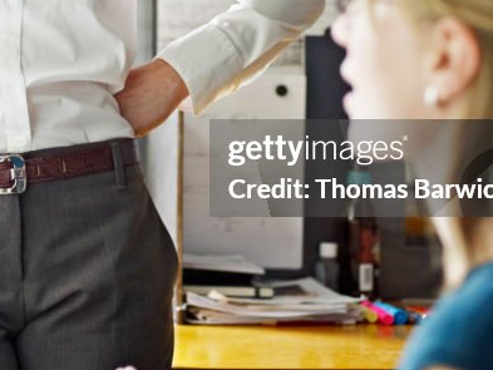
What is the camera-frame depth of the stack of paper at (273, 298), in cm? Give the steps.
Edges: (182, 304), (360, 301)
True size across the line of sight ≈ 26.9 cm
Size in pixels = √((360 − 182)² + (304 − 301)²) = 178 px
Focal length ≈ 1400 px
Distance from the camera = focal length × true size / size in pixels = 1400 × 26.9 / 178 = 211.6 cm
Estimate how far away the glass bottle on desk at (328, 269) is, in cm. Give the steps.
Edges: (329, 241), (329, 288)
True size across the line of sight ≈ 7.8 cm
Size in pixels = 288 − 241 = 47 px
Distance from the camera = focal length × true size / size in pixels = 1400 × 7.8 / 47 = 232.3 cm
